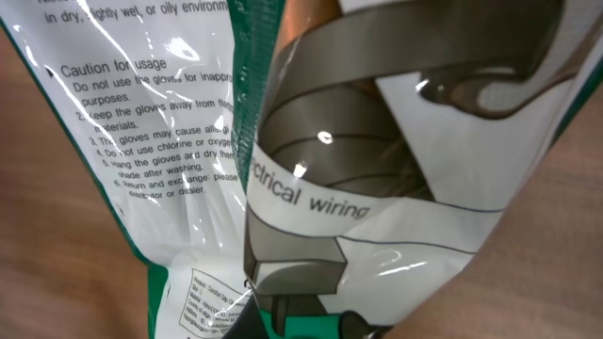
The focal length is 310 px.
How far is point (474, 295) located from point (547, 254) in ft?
0.165

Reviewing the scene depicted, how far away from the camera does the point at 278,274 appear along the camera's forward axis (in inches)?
3.72

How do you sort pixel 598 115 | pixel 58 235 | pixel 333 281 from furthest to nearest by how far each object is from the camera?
pixel 58 235
pixel 598 115
pixel 333 281

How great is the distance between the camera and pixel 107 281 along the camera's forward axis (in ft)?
0.811

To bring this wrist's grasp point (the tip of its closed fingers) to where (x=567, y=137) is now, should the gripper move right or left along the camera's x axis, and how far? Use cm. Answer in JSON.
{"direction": "right", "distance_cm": 15.2}

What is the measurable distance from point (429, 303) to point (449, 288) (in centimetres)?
1.8

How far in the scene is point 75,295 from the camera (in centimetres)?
25.6

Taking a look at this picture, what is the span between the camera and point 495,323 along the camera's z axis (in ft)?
0.663

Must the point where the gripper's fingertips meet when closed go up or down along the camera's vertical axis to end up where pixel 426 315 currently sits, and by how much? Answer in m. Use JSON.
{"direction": "down", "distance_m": 0.067}

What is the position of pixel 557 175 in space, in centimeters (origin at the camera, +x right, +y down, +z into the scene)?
(15.1, 0.4, 17.6)

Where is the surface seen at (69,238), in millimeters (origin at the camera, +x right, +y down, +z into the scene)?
(-185, 57, 244)

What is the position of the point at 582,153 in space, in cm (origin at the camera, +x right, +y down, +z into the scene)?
(16.1, -0.9, 17.1)

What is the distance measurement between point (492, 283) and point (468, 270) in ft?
0.057

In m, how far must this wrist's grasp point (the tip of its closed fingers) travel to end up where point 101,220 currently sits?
0.208

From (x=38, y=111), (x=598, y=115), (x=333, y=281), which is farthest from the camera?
(x=38, y=111)

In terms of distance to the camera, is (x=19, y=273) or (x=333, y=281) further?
(x=19, y=273)

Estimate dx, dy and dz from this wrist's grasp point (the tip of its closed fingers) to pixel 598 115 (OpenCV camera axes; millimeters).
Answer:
(165, -64, 71)

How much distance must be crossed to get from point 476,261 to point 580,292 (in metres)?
0.064

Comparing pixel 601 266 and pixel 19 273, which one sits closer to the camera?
pixel 601 266

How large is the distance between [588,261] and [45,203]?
0.382 metres

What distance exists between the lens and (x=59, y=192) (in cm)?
23.6

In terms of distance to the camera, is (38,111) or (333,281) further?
(38,111)

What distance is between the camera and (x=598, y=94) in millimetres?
164

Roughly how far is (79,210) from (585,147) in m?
0.342

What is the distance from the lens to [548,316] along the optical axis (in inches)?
7.69

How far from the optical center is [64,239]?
245 millimetres

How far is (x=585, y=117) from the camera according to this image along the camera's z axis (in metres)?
0.167
